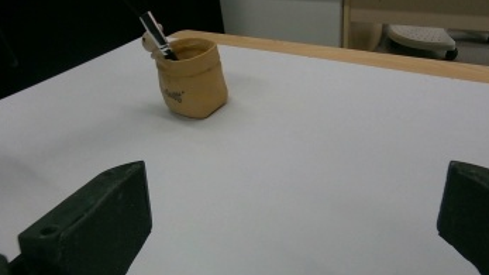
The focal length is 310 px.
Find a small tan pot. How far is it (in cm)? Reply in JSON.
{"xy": [192, 85], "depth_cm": 34.9}
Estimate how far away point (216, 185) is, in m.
0.285
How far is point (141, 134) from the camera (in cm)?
36.8
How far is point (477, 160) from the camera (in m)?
0.270
